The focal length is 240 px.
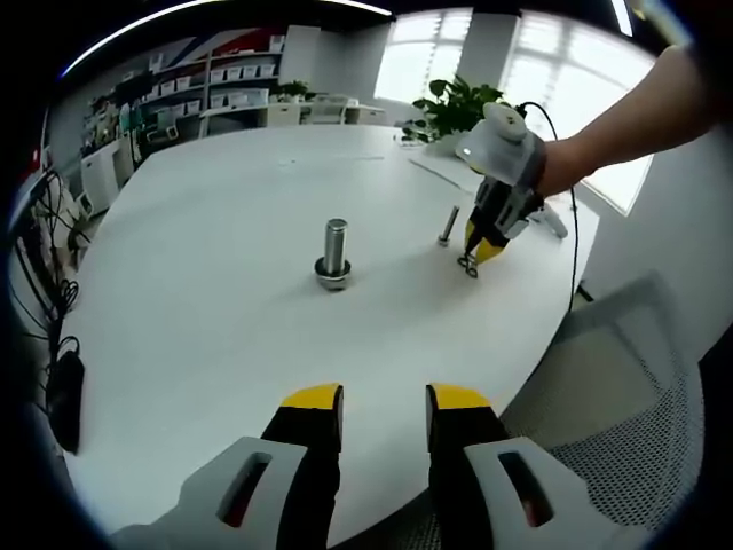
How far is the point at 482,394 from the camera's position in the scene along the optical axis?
0.181m

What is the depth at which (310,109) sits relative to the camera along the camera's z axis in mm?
2526

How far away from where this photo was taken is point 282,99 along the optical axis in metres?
2.508

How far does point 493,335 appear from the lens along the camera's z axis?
233mm

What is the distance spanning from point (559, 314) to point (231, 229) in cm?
47.5

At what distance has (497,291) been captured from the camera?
11.29 inches

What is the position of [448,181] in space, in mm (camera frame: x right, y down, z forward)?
(179, -254, 581)

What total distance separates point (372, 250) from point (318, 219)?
97 millimetres

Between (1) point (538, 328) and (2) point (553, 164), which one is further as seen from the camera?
(1) point (538, 328)

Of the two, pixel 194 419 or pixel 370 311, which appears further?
pixel 370 311

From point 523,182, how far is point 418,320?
17.7 cm

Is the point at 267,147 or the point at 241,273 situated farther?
the point at 267,147

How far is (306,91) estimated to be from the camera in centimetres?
251.3

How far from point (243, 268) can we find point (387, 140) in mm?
835

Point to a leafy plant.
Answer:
(458, 103)

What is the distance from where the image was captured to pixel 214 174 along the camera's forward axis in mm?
406

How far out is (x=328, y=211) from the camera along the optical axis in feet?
1.147

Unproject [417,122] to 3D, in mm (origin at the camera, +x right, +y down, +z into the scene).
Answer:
(149, -618, 806)
